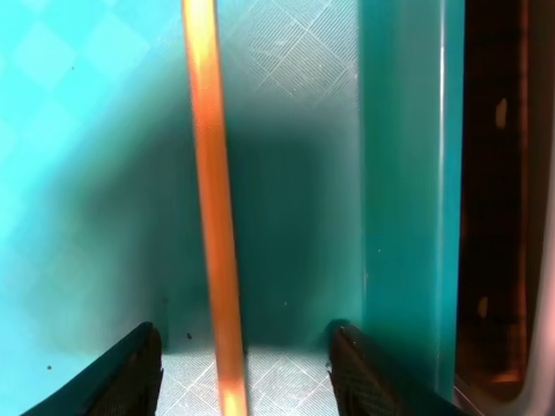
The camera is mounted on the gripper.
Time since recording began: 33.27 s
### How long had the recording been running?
33.27 s

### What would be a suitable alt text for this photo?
Orange stick on a teal patterned surface

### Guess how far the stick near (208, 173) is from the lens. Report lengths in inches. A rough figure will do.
3 inches

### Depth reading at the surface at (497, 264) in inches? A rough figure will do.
4 inches

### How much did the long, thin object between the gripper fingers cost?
The photo doesn't show its price, so I can't tell.

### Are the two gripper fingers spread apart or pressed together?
The two fingers are spread apart.

